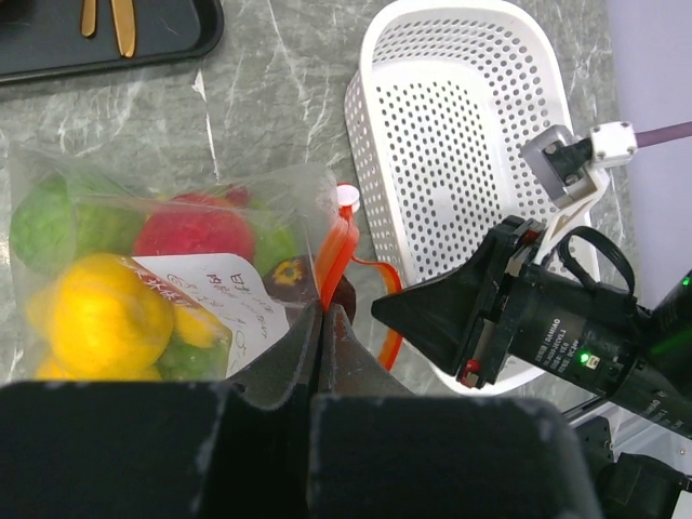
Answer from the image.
Of the spot at pixel 639,356 and the spot at pixel 308,372, the one with the larger depth is the spot at pixel 639,356.
In the comparison between the spot at pixel 100,39 and the spot at pixel 298,28, the closer to the camera is the spot at pixel 100,39.
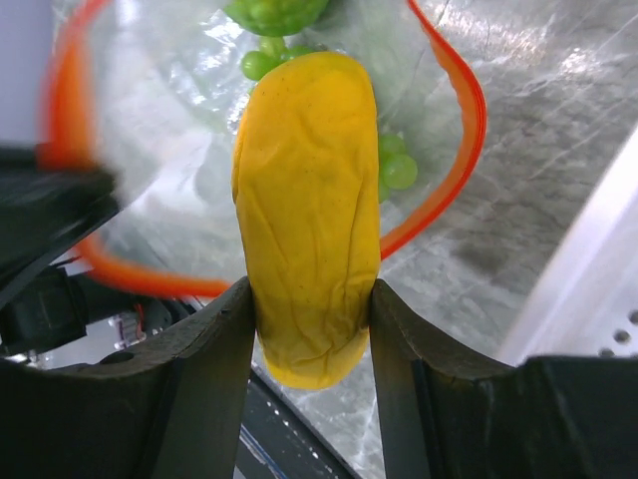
Of the spot at pixel 95,158 and the spot at pixel 404,24, the one with the larger depth is the spot at pixel 404,24.
In the comparison between the spot at pixel 361,177 and the spot at pixel 202,442, the closer to the camera is the spot at pixel 202,442.
